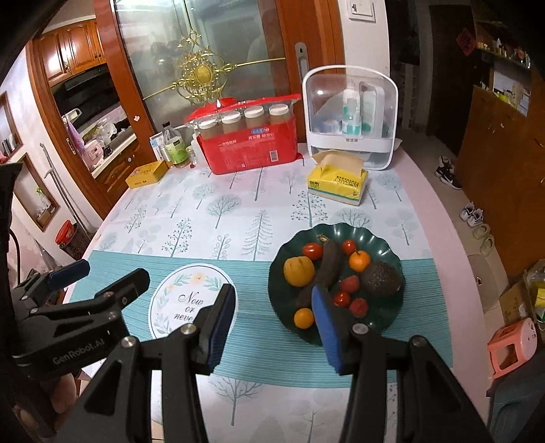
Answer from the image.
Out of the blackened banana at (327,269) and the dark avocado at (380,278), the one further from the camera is the blackened banana.
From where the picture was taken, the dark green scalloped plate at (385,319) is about 273 mm away.
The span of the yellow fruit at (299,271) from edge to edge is 51 mm.
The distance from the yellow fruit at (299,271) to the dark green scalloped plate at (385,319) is 162 mm.
